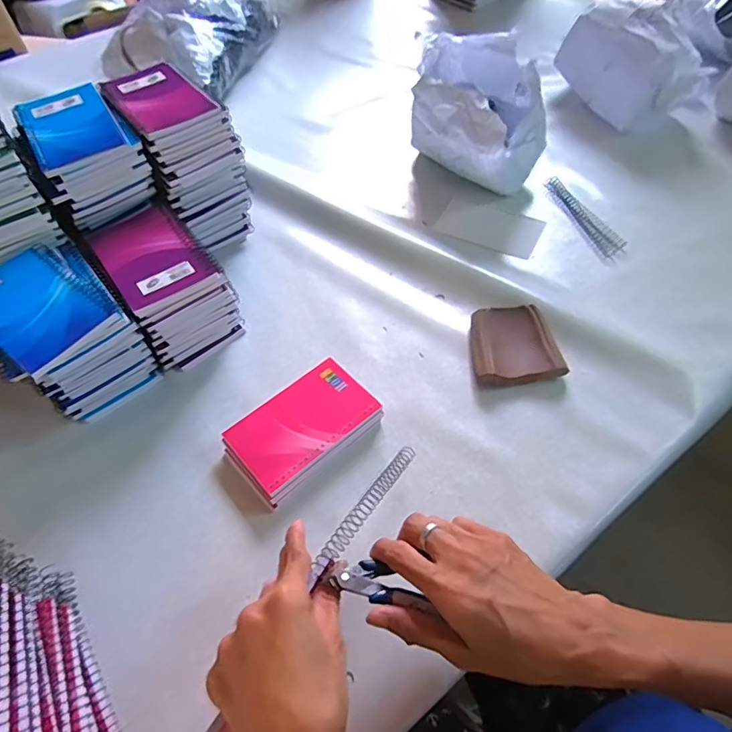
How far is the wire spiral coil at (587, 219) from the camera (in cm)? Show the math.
Endpoints: (544, 184), (620, 256)
True size ~ 13.4 cm
Apparent size = sqrt((620 - 544)**2 + (256 - 184)**2) = 105 px
Focal length ~ 490 px
Distance from the camera = focal length * true size / apparent size = 490 * 13.4 / 105 = 62.5 cm
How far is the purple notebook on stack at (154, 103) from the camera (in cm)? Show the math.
Endpoints: (101, 86), (223, 109)
True size ~ 13.1 cm
Apparent size = sqrt((223 - 101)**2 + (109 - 86)**2) = 124 px
Distance from the camera = focal length * true size / apparent size = 490 * 13.1 / 124 = 51.8 cm
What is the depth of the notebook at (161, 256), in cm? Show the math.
Endpoints: (128, 217), (180, 300)
True size ~ 9.5 cm
Apparent size = sqrt((180 - 128)**2 + (300 - 217)**2) = 98 px
Distance from the camera = focal length * true size / apparent size = 490 * 9.5 / 98 = 47.5 cm
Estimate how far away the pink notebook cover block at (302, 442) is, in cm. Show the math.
Endpoints: (242, 476), (356, 380)
True size ~ 14.0 cm
Apparent size = sqrt((356 - 242)**2 + (476 - 380)**2) = 149 px
Distance from the camera = focal length * true size / apparent size = 490 * 14.0 / 149 = 46.0 cm
